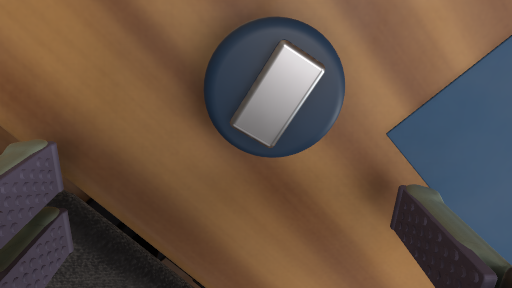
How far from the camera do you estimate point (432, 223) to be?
0.109 metres

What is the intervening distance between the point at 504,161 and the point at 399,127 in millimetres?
51

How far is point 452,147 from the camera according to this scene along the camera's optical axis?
0.147 meters

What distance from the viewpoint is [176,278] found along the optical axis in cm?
52.9

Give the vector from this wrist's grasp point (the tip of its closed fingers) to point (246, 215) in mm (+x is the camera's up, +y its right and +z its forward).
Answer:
(-10, 4, 25)

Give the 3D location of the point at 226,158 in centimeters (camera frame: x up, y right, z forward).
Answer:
(-0.6, -1.2, 14.6)

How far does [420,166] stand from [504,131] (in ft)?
0.118

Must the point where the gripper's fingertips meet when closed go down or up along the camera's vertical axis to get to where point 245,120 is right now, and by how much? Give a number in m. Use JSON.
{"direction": "up", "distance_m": 0.028}

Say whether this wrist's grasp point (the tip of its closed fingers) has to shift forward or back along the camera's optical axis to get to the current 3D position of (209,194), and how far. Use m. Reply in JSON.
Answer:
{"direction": "forward", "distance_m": 0.020}

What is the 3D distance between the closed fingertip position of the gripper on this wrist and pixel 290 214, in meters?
0.036

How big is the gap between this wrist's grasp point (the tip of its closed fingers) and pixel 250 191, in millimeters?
22

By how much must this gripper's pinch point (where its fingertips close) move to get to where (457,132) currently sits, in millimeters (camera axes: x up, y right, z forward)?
(26, 91, 14)

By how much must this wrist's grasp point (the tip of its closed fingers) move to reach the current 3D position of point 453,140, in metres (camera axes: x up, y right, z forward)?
(0.023, 0.090, 0.015)

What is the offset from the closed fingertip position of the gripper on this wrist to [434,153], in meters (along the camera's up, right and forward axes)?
(0.017, 0.083, 0.017)

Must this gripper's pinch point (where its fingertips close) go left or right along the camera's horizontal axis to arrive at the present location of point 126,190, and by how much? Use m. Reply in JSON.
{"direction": "left", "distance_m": 0.047}

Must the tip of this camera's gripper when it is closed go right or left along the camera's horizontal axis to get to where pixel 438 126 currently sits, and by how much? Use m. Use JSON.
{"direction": "right", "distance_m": 0.082}

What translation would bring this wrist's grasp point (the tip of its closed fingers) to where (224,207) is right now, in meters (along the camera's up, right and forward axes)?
(-0.006, -0.006, 0.023)

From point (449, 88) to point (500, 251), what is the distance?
0.291 feet

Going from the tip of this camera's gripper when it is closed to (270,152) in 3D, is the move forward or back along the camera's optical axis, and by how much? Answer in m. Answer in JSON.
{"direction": "back", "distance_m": 0.018}

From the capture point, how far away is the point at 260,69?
0.339 feet
